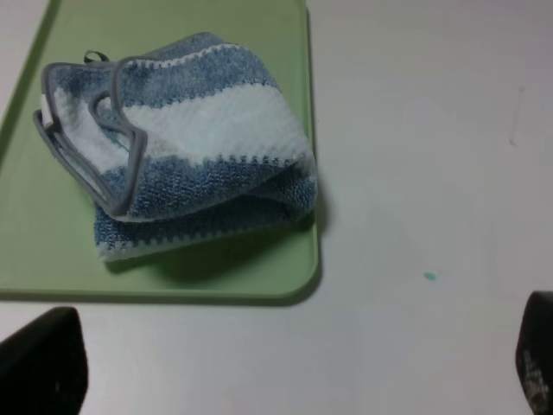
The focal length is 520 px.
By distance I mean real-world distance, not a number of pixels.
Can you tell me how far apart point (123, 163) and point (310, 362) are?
183mm

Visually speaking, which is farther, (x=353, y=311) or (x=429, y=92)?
(x=429, y=92)

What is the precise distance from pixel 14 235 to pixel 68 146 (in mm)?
93

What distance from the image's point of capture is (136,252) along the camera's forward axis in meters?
0.37

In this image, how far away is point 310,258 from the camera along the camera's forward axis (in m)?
0.40

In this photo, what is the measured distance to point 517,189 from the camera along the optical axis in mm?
444

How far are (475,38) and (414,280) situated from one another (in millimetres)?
300

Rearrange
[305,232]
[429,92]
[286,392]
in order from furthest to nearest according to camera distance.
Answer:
[429,92]
[305,232]
[286,392]

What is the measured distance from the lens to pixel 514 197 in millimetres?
440

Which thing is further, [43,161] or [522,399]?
[43,161]

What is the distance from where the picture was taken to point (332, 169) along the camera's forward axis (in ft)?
1.47

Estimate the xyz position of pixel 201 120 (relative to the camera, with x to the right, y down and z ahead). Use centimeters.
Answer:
(-5.2, -5.9, 37.1)

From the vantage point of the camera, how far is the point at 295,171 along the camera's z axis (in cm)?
37.0

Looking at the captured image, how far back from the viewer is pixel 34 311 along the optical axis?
0.37 meters

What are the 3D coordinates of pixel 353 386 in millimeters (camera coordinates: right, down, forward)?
(51, 119, 347)

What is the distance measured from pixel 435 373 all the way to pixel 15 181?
34.9cm

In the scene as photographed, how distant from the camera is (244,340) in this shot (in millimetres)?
361

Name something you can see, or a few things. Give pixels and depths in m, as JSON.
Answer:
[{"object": "tray", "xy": [276, 260], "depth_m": 0.395}]
